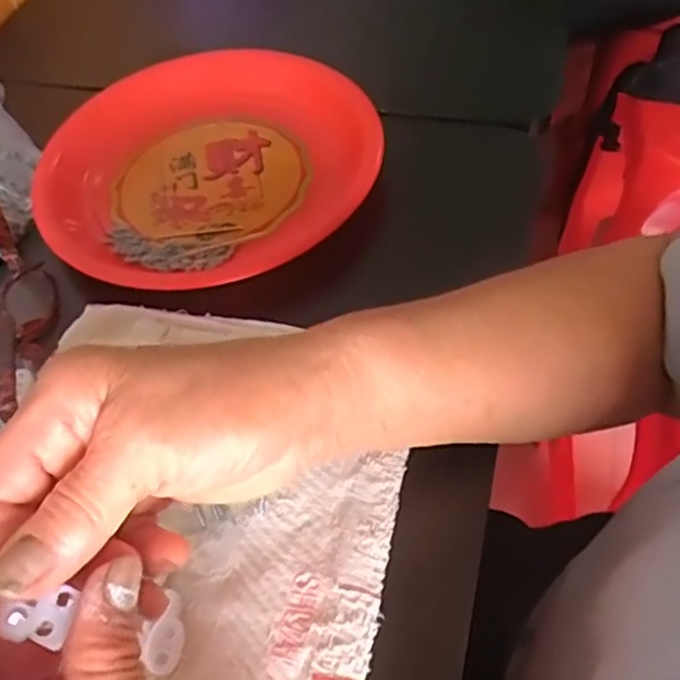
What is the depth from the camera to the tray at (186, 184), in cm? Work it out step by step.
Edge pixels: (37, 226), (377, 112)
Physical span parallel to the image plane ≈ 24.0 cm
Span in pixels = √((377 - 37)² + (226 - 112)²) = 359 px
Focal length ≈ 710 px
Depth = focal length × physical span / span in pixels = 710 × 24.0 / 359 = 47.5 cm
